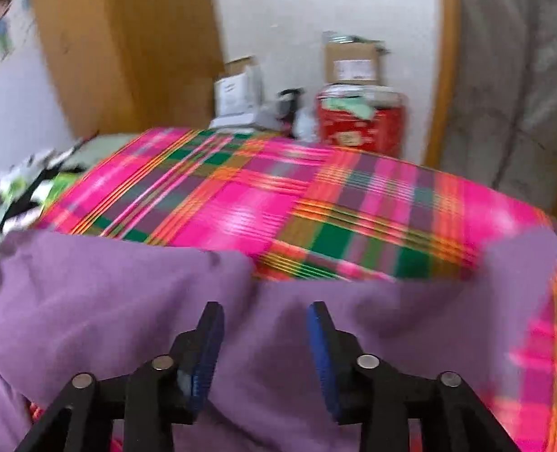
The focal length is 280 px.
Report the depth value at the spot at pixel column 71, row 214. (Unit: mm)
337 mm
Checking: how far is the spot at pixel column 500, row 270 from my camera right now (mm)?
176 mm
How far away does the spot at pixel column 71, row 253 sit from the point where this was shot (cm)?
25.9 cm
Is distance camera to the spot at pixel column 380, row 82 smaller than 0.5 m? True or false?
false
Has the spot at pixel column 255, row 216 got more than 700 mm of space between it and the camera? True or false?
false
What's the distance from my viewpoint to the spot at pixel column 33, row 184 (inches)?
25.1 in
